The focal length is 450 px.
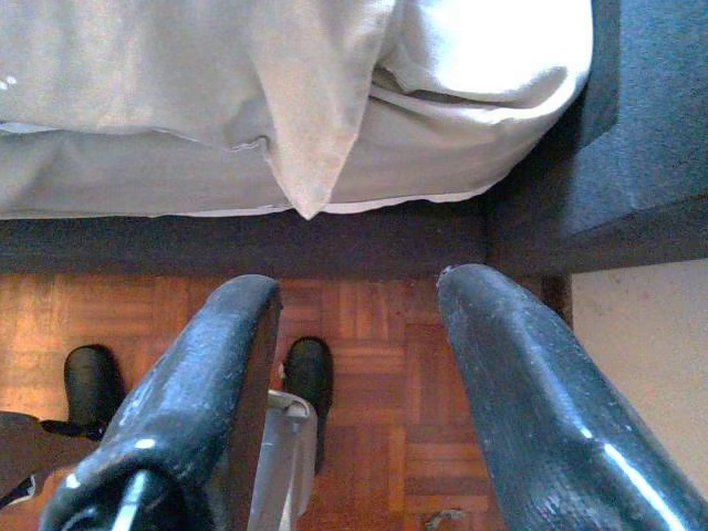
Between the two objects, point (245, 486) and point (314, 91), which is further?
point (314, 91)

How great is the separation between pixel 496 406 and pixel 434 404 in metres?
0.649

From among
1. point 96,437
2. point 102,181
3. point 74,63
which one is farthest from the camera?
point 96,437

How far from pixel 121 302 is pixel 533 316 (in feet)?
2.292

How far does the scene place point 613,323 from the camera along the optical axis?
0.563 m

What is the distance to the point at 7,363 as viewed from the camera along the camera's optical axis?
653 mm

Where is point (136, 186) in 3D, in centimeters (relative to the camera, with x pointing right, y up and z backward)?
(-15.8, 5.4, -32.3)

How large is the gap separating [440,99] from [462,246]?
21.5 cm

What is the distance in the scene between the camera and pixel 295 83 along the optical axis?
0.670 ft

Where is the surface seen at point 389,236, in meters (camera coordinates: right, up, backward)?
(0.035, 0.024, -0.436)

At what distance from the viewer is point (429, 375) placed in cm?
68.6

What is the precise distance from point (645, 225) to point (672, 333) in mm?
302

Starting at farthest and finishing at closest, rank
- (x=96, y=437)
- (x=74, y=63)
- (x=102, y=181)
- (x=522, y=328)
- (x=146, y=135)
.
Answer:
(x=96, y=437), (x=102, y=181), (x=146, y=135), (x=74, y=63), (x=522, y=328)

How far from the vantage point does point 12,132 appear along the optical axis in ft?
0.815

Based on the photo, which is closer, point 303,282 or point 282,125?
point 282,125

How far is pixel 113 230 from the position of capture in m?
0.428

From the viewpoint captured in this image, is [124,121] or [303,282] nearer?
[124,121]

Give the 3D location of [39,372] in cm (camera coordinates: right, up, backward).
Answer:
(-46.3, -16.5, -65.5)

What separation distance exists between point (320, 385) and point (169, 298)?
0.844ft

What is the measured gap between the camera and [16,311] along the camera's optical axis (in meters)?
0.655

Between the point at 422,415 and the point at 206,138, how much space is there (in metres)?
0.568

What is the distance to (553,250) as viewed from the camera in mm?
341

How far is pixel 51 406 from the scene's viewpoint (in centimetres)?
65.6
